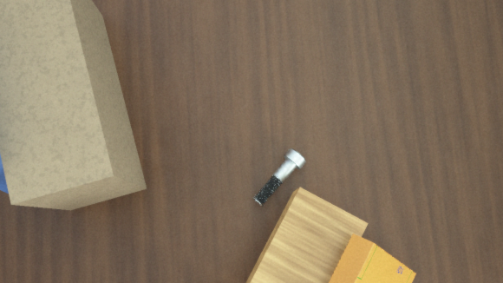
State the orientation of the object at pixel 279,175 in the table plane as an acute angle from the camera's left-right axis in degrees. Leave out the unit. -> 49
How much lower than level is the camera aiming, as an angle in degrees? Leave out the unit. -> 80
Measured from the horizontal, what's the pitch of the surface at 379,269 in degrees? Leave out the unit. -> 48
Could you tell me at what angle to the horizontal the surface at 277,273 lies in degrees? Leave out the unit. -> 0
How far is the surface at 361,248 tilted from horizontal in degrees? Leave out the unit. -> 42
